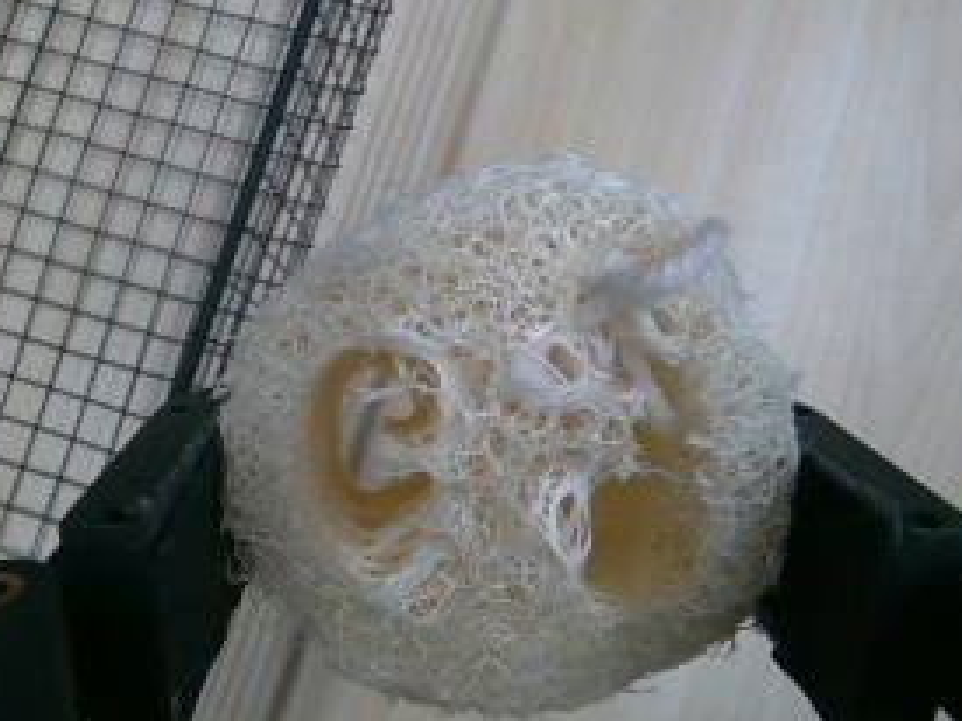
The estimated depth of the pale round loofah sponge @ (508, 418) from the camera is 7.8 centimetres.
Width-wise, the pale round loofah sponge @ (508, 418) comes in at 6.0 centimetres.
